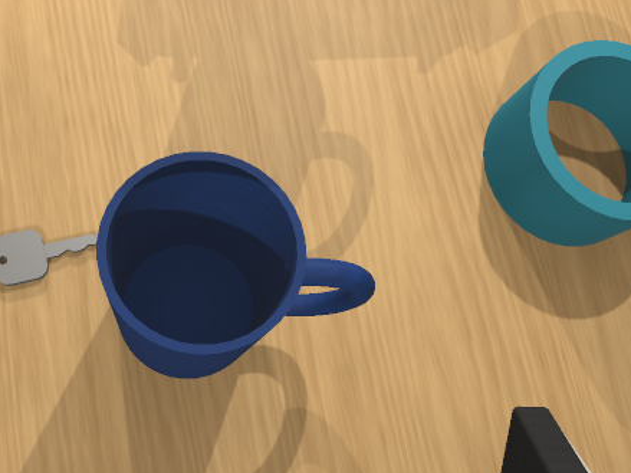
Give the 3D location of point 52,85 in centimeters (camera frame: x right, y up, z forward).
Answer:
(-13.0, 7.4, 33.3)

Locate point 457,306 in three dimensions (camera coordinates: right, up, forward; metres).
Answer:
(0.072, -0.036, 0.350)

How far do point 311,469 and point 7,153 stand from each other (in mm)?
207

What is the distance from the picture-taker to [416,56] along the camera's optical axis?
384 millimetres

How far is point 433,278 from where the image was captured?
351mm

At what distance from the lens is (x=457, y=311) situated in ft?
1.15

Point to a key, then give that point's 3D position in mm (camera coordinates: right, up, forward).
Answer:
[29,255], at (-131, -8, 305)

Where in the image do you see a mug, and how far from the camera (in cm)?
[210, 263], 32.3 cm

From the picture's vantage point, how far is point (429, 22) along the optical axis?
0.39 m

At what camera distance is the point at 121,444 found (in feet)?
0.97

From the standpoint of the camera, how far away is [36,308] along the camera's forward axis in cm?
30.3

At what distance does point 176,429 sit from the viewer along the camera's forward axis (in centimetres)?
30.3

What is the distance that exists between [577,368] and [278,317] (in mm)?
207

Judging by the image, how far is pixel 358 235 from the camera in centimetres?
34.8
